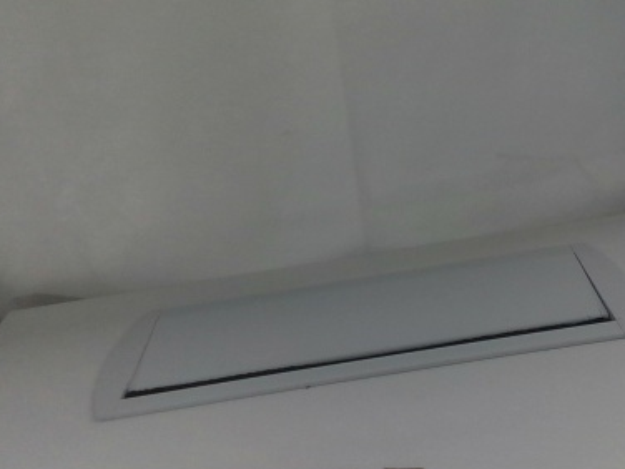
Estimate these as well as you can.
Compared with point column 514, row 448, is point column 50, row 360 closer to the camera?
No.
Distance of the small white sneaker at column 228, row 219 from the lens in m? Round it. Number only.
Can't see any small white sneaker.
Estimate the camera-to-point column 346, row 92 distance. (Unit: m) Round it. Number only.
0.53
